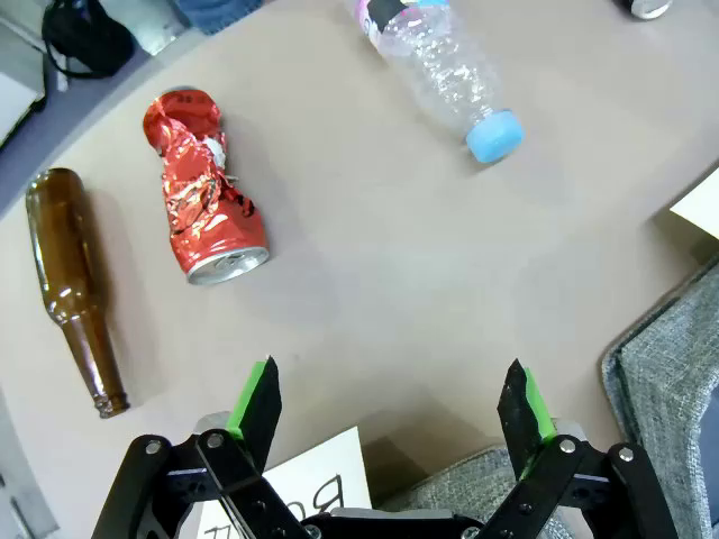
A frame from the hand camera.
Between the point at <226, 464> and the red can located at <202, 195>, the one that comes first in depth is the point at <226, 464>.
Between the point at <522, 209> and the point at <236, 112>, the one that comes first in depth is the point at <522, 209>.
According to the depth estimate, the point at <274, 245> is 25.8 cm from the camera.
